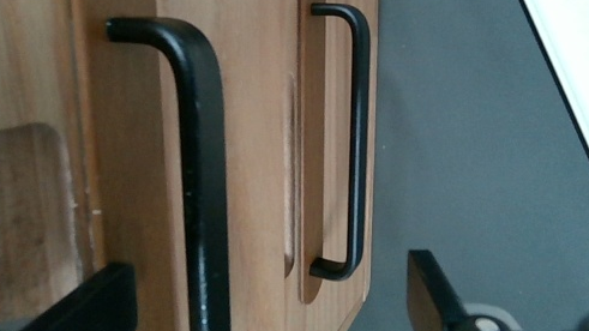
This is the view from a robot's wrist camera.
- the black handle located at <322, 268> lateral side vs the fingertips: right
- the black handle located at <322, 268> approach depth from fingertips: 5.1 in
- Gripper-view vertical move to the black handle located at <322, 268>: down
